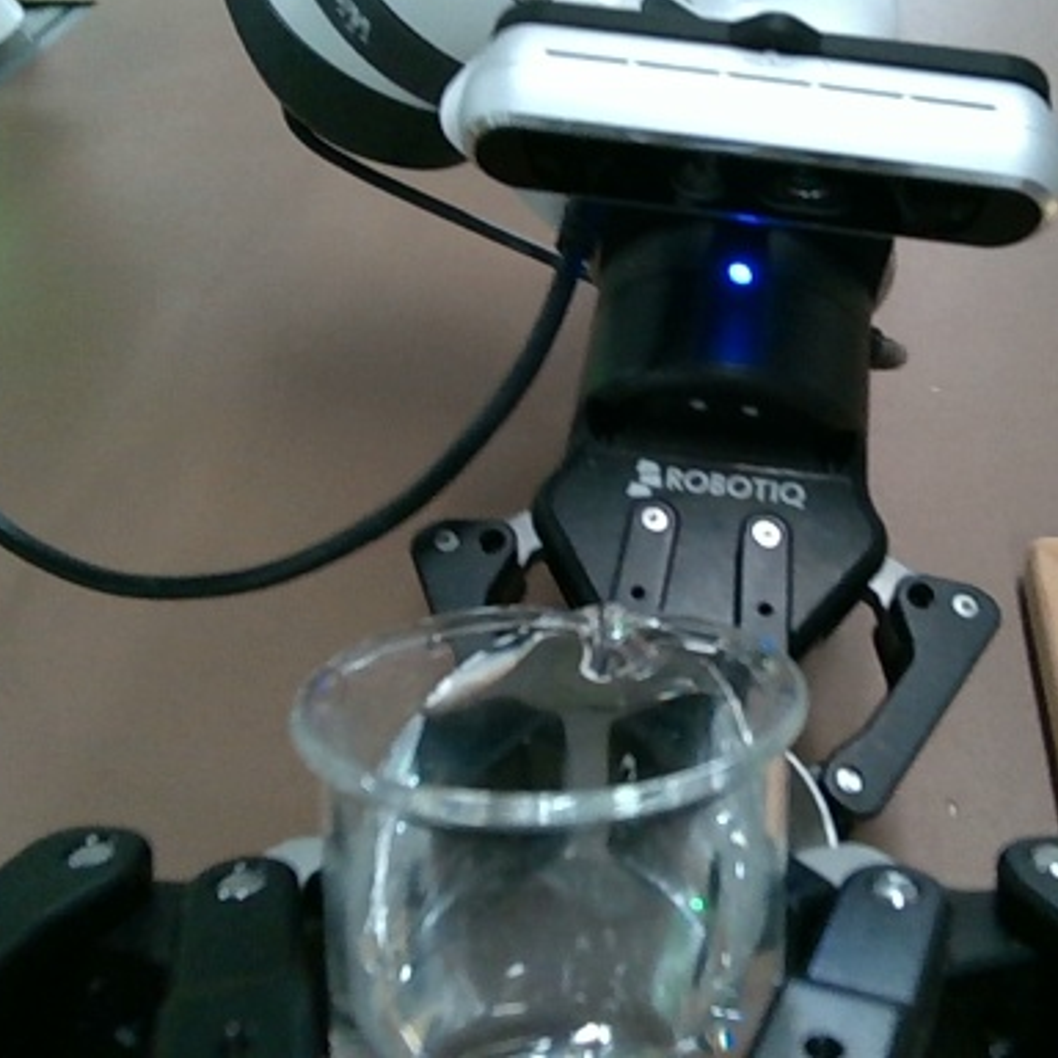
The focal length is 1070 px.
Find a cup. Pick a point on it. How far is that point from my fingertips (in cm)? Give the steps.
Where the fingertips would meet: at (601, 789), depth ≈ 16.4 cm
Cup: at (557, 844), depth ≈ 9.8 cm
Forward = object depth - fingertip depth = 9.8 - 16.4 = -6.6 cm
Right of the fingertips ≈ 0.0 cm
Down from the fingertips ≈ -1.9 cm
Straight-line distance = √(forward² + right² + down²) = √((-6.6)² + 0.0² + (-1.9)²) = 6.9 cm
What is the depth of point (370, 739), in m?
0.109
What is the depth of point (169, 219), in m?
0.551
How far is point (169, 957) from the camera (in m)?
0.101
